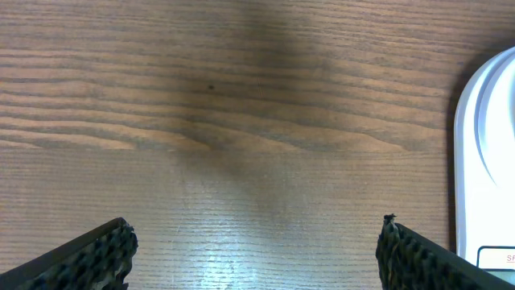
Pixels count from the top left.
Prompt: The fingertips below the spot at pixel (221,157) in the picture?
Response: Yes.

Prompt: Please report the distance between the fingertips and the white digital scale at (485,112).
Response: About 8.0 in.

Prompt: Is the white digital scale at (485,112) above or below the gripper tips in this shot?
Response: Above.

